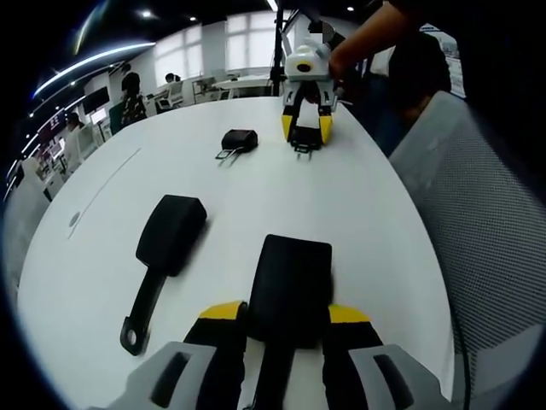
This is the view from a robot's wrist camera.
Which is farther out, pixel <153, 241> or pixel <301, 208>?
Pixel <301, 208>.
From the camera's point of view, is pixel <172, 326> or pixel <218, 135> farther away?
Pixel <218, 135>.
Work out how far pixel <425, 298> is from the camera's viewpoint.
118mm.
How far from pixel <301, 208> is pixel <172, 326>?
167mm.
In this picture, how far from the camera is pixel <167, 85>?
2406mm.
